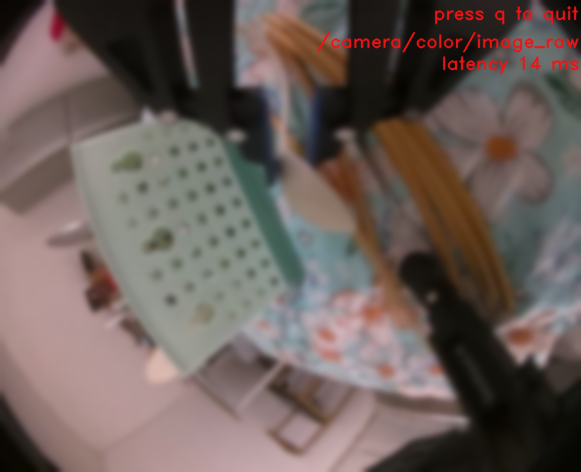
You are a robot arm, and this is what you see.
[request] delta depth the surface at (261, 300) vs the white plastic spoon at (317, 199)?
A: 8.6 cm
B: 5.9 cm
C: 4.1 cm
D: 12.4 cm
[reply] B
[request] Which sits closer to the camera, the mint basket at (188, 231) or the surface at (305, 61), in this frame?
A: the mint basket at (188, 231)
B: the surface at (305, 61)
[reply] B
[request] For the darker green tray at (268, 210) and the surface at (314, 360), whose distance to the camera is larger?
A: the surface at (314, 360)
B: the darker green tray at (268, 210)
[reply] A
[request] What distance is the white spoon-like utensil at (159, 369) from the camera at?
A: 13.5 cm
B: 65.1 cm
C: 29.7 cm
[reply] A
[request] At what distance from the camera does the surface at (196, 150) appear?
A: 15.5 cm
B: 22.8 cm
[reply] A
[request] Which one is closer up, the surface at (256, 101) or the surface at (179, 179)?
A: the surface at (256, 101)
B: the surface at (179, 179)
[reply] A
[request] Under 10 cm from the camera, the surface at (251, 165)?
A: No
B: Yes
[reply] A
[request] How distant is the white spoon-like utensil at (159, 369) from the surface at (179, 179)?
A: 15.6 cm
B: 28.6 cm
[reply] A
